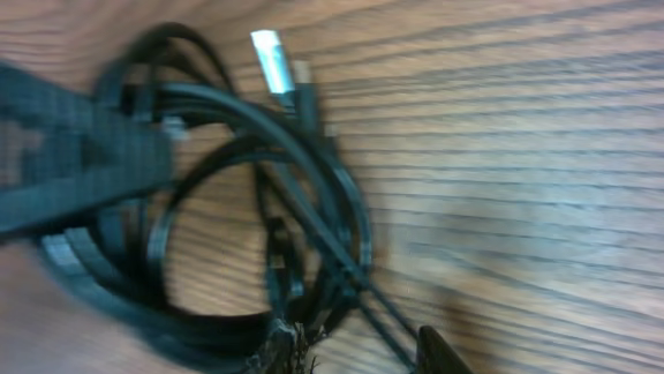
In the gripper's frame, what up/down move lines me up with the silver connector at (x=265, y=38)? You'd move 70 millimetres up.
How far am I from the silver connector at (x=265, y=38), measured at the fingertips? 152 millimetres in a straight line.
